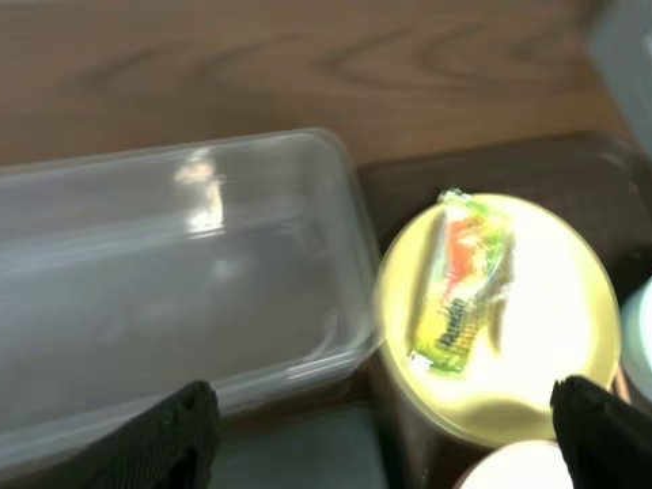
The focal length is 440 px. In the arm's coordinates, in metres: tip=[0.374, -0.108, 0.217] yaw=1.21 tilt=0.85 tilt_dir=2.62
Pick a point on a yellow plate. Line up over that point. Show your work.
Yellow plate: pixel (556, 340)
Where the gripper would land: (318, 415)
Error right in the image ≈ 0.178 m
Error up in the image ≈ 0.057 m
Image right, in the arm's axes = (cos(yaw), sin(yaw)) = (cos(1.21), sin(1.21)) = (0.353, 0.936)
Image up, in the arm's axes = (-sin(yaw), cos(yaw)) = (-0.936, 0.353)
Move = error right * image right + error up * image up = 0.178 * (0.353, 0.936) + 0.057 * (-0.936, 0.353) = (0.009, 0.187) m
Goal = tip + move = (0.374, -0.108) + (0.009, 0.187) = (0.383, 0.079) m
Length of the move = sqrt(0.009^2 + 0.187^2) = 0.187 m
Lined up before the move (within 0.02 m)? 0.187 >= 0.02, so no
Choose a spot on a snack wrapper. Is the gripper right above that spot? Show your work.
Snack wrapper: pixel (465, 279)
Where the gripper would land: (318, 415)
Error right in the image ≈ 0.102 m
Error up in the image ≈ 0.097 m
Image right, in the arm's axes = (cos(yaw), sin(yaw)) = (cos(1.21), sin(1.21)) = (0.353, 0.936)
Image up, in the arm's axes = (-sin(yaw), cos(yaw)) = (-0.936, 0.353)
Move = error right * image right + error up * image up = 0.102 * (0.353, 0.936) + 0.097 * (-0.936, 0.353) = (-0.055, 0.130) m
Goal = tip + move = (0.374, -0.108) + (-0.055, 0.130) = (0.319, 0.022) m
Length of the move = sqrt((-0.055)^2 + 0.130^2) = 0.141 m
Lined up (within 0.02 m)? 0.141 >= 0.02, so no
